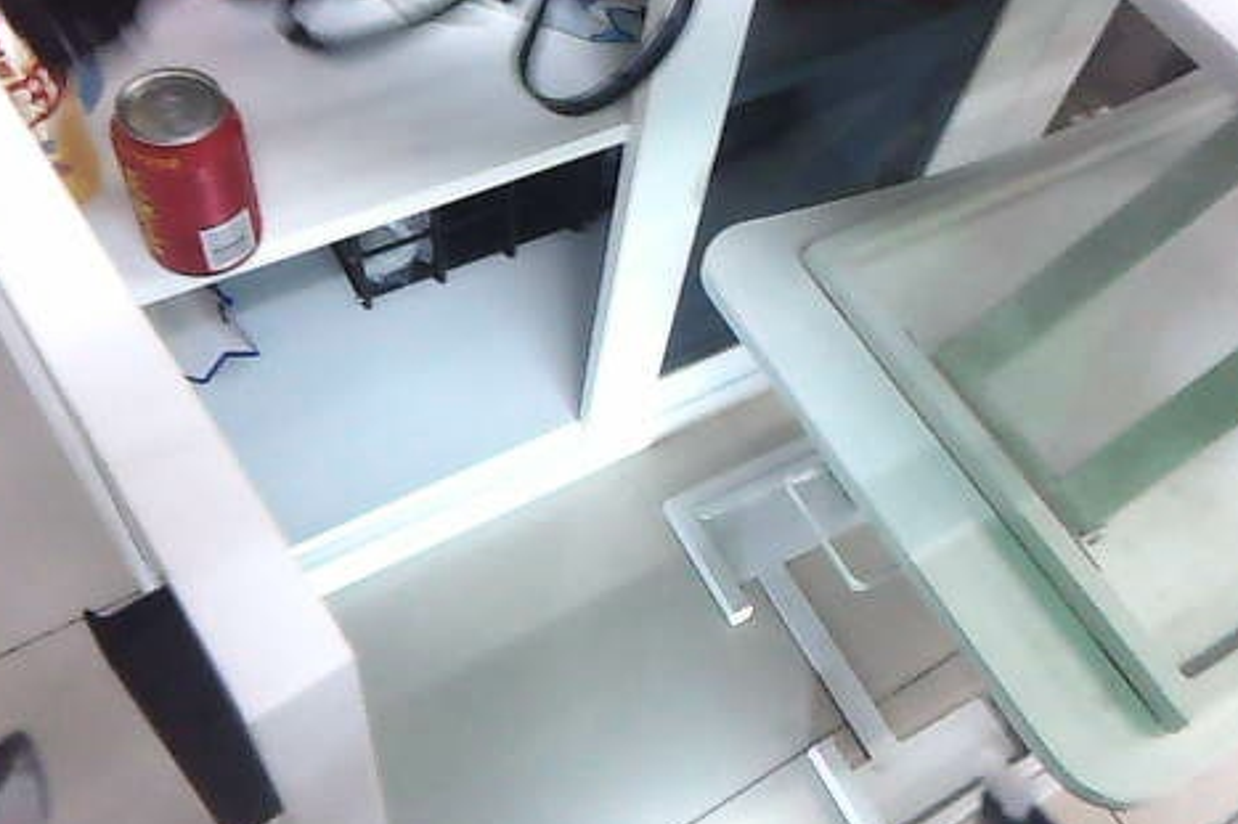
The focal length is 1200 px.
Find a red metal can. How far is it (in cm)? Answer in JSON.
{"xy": [178, 136], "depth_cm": 62.7}
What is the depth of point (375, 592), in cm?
113.5
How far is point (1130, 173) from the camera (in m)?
0.984
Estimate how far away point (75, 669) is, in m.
1.047
